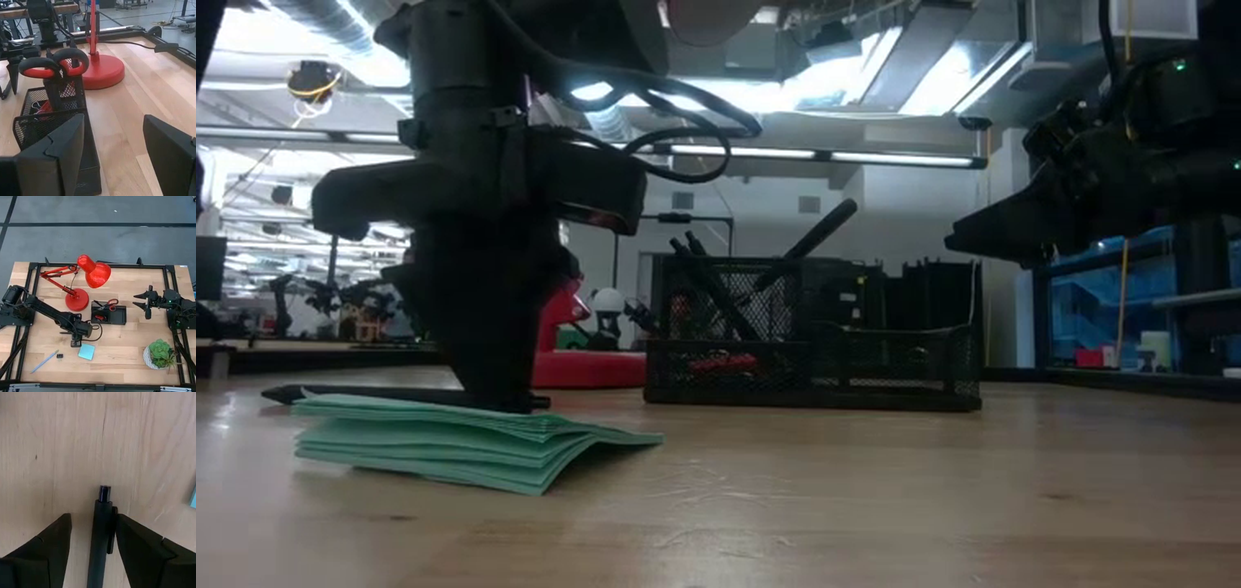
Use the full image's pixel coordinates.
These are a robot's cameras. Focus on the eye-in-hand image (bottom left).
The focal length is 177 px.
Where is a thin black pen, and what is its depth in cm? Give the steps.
Position in the image: (101, 527)
Opposite edges: (91, 536), (114, 538)
Span in the image = sqrt((114 - 91)**2 + (538 - 536)**2) = 23 px
Actual span ~ 1.3 cm
Depth = focal length * actual span / span in the image = 177 * 1.3 / 23 = 10.0 cm
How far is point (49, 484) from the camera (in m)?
0.091
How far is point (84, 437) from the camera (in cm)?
8.6
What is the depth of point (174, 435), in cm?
8.5
